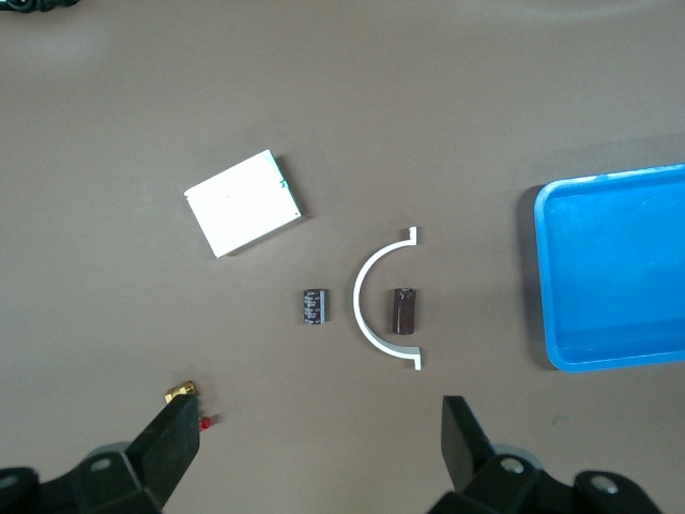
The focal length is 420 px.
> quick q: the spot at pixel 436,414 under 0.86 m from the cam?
yes
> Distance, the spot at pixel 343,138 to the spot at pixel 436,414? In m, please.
I get 0.420 m.
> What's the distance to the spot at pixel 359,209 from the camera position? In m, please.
Close to 0.586 m.
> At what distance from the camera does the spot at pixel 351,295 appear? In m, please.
It's 0.597 m away.
